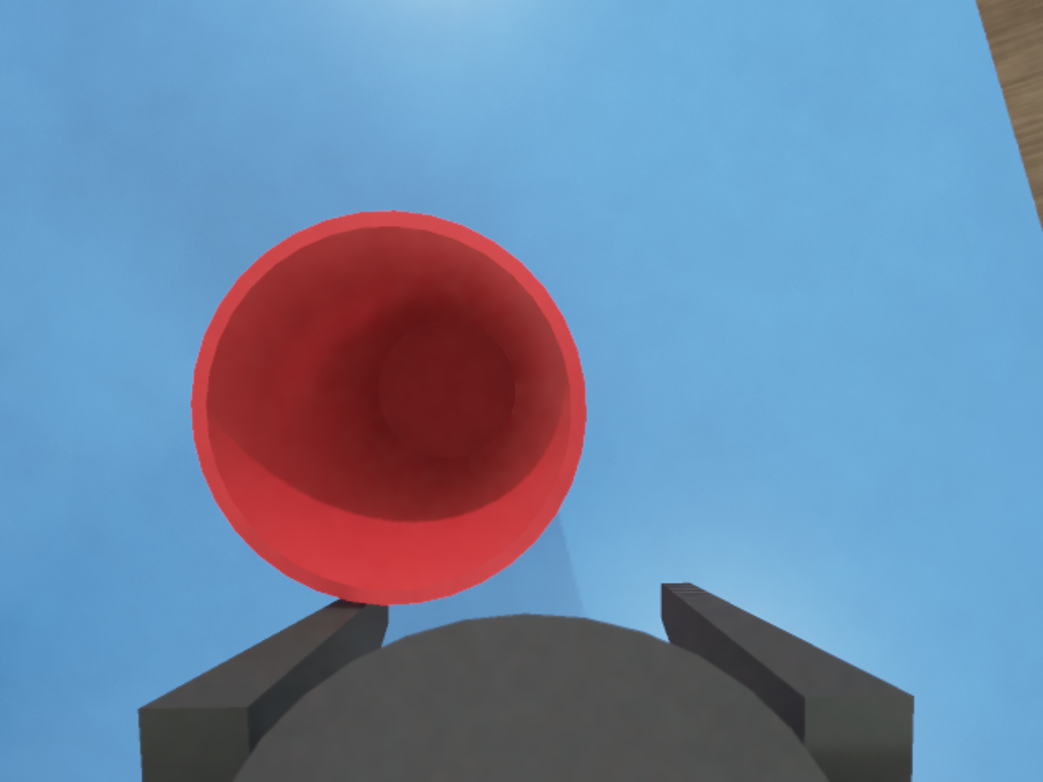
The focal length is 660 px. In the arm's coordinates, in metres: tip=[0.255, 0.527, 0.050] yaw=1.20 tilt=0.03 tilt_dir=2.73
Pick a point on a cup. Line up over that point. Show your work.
Cup: at (388, 408)
Spot straight below the gripper: (522, 520)
Gap right in the image ≈ -0.047 m
Gap up in the image ≈ 0.042 m
Image right, in the arm's axes = (cos(yaw), sin(yaw)) = (cos(1.20), sin(1.20)) = (0.362, 0.932)
Image up, in the arm's axes = (-sin(yaw), cos(yaw)) = (-0.932, 0.362)
Move = gap right · image right + gap up · image up = -0.047 · (0.362, 0.932) + 0.042 · (-0.932, 0.362) = (-0.056, -0.029) m
New position = tip + move = (0.255, 0.527) + (-0.056, -0.029) = (0.199, 0.498) m
Length of the move = √((-0.056)² + (-0.029)²) = 0.063 m
Lined up before the move (within 0.02 m)? 0.063 ≥ 0.02, so no
